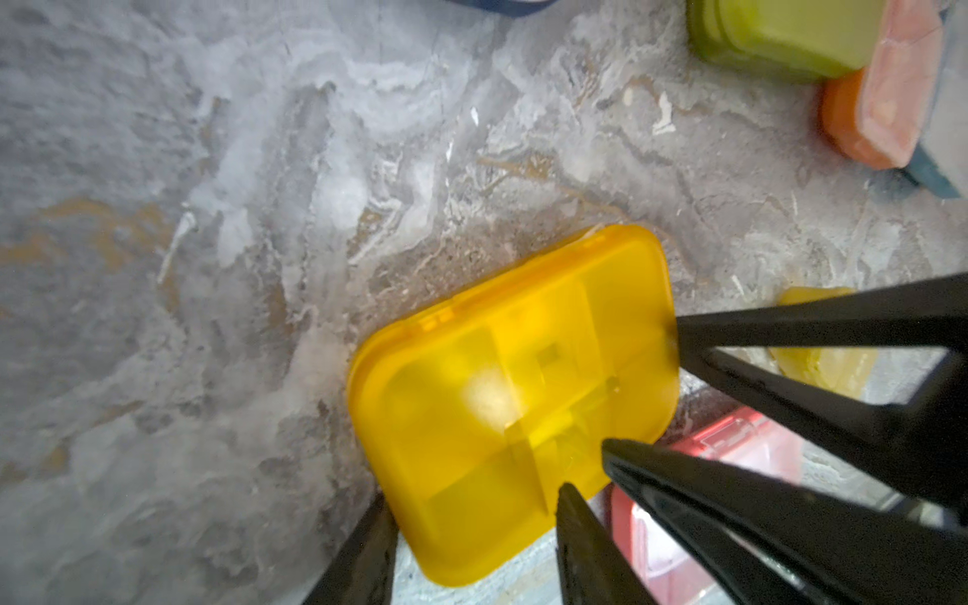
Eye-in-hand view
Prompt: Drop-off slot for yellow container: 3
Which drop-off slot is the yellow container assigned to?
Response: It's assigned to slot 3.

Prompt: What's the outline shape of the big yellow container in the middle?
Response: It's a rectangle with rounded corners.

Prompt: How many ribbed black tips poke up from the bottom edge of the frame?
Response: There are two ribbed black tips.

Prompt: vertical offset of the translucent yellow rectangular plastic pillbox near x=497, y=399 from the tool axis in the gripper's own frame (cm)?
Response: up: 3.3cm

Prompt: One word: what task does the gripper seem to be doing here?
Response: Grasping

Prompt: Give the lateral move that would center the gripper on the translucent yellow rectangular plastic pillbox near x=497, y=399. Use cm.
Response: right: 0.5cm

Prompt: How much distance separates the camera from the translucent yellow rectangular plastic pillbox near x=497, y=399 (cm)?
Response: approx. 8.1cm

